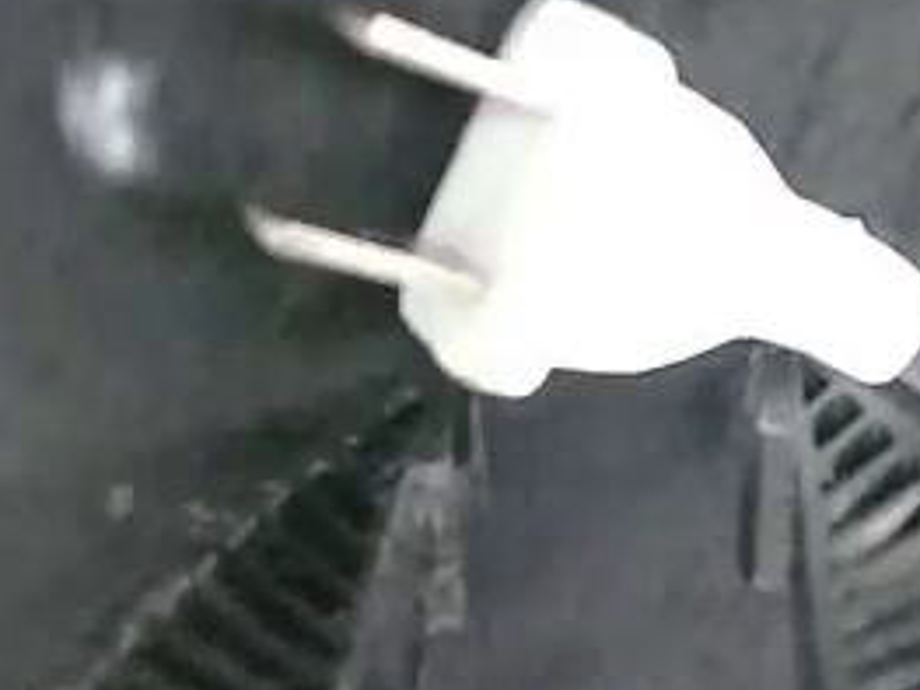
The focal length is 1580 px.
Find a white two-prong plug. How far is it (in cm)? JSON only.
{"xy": [610, 229], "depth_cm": 10.3}
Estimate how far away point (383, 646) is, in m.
0.101
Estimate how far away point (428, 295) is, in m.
0.107
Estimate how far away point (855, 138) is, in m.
0.119
